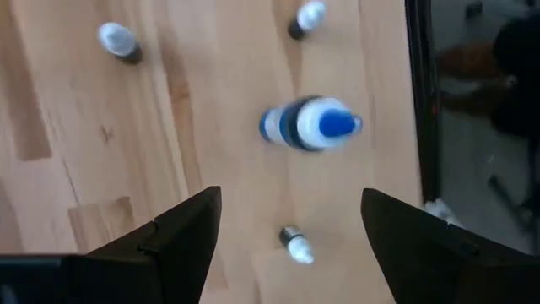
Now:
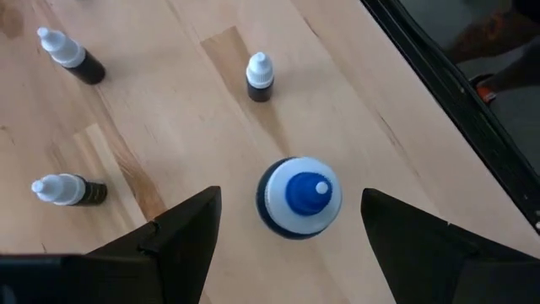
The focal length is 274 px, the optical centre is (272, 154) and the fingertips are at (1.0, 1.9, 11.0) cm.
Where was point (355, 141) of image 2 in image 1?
[347, 96]
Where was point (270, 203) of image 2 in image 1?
[304, 124]
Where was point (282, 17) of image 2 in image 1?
out of view
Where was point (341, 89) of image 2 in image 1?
[354, 58]
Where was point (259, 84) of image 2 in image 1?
[306, 26]
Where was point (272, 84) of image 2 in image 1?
[312, 30]
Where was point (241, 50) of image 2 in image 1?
out of view
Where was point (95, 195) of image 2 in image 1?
[136, 57]
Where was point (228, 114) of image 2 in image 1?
[265, 37]
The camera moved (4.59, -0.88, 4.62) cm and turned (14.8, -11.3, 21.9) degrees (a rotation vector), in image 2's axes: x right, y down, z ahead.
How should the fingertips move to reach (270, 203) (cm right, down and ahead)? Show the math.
Match in image 1: (304, 124)
Lens distortion: small
Without the rotation = (304, 124) rotated by (-14.8, 11.3, -21.9) degrees = (359, 173)
Shift in x = 359 − 270 = 89 px
Pixels from centre = 359 − 272 = 87 px
Depth = (focal length × move right − pixels from centre × move ahead) / shift = (274 × 4.59 − 87 × 4.62) / 89 = (1257.66 − 401.94) / 89 = 855.72 / 89 = 9.6 cm
Right of the camera = (x − centre x) × depth / focal length = (270 − 272) × 9.6 / 274 = -0.1 cm
Down from the camera = (y − centre y) × depth / focal length = (203 − 154) × 9.6 / 274 = 1.7 cm
From the fingertips = (right, down, depth) − fingertips = (-0.1, 1.7, 9.6) − (1.0, 1.9, 11.0) = (-1.1, -0.2, -1.4) cm
Between the fingers? yes
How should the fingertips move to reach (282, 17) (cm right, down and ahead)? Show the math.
Match in image 1: out of view, so can't triangulate
Depth by eye ≈ 21.8 cm
Right of the camera = (x − centre x) × depth / focal length = (282 − 272) × 21.8 / 274 = 0.8 cm
Down from the camera = (y − centre y) × depth / focal length = (17 − 154) × 21.8 / 274 = -10.9 cm
From the fingertips = (right, down, depth) − fingertips = (0.8, -10.9, 21.8) − (1.0, 1.9, 11.0) = (-0.2, -12.8, 10.8) cm
Between the fingers? no
